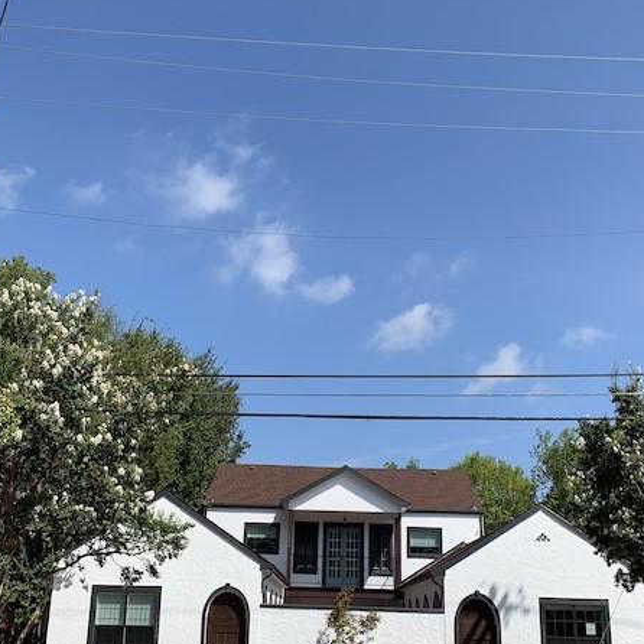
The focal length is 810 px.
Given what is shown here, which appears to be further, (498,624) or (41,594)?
(498,624)

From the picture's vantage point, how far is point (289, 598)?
2925 centimetres

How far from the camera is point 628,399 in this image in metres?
15.3

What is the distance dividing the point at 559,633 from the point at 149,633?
10.8 meters

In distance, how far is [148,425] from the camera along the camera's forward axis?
1599 centimetres

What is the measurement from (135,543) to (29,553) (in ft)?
6.79

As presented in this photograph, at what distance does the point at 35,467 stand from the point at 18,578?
218 cm

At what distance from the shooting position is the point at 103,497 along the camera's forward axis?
48.4 feet

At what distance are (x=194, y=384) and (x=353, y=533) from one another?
34.5 ft

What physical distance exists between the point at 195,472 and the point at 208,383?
455cm

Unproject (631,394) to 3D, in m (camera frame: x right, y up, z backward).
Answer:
(5.91, -1.39, -15.20)

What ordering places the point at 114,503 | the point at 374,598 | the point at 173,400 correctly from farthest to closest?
the point at 374,598 → the point at 173,400 → the point at 114,503

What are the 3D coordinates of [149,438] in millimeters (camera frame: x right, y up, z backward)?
(-3748, -2536, -17662)

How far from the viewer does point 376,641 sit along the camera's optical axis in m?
20.7

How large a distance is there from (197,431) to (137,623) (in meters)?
19.5

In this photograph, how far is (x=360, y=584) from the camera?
30.2 m

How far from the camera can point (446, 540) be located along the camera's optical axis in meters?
31.7

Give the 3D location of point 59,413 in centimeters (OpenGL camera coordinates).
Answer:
(-441, -155, -1374)

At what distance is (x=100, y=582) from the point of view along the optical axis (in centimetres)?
2135

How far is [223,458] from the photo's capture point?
44.5 metres

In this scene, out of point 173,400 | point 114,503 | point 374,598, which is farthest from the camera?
point 374,598

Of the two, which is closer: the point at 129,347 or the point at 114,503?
the point at 114,503
